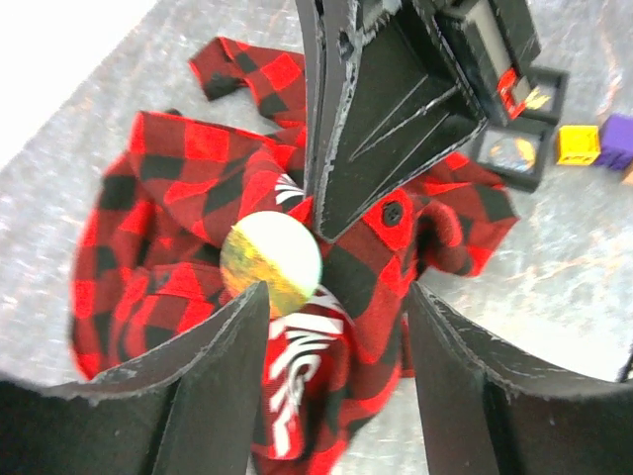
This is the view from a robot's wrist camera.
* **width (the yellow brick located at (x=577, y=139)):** 0.039 meters
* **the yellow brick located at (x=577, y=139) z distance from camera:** 0.417 meters
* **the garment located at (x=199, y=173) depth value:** 0.381 meters
